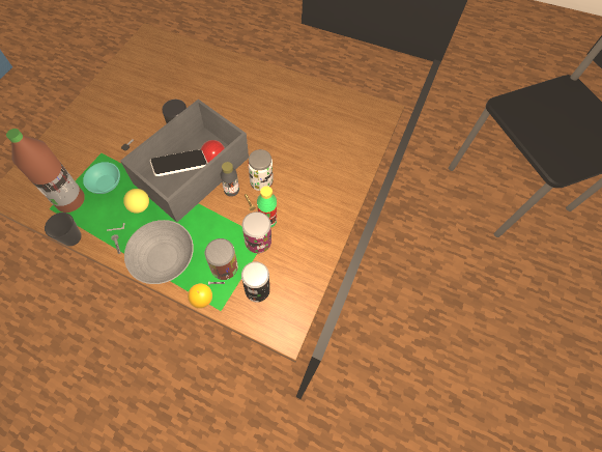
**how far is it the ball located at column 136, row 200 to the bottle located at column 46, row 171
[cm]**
23.5 cm

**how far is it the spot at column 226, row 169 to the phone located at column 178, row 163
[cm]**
15.1 cm

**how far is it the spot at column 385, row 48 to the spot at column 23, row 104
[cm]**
211.1 cm

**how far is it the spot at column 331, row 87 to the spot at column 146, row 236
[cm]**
78.9 cm

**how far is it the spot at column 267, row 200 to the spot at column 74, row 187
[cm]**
56.0 cm

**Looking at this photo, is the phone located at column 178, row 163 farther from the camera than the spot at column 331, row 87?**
no

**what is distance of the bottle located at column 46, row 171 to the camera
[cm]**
101.3 cm

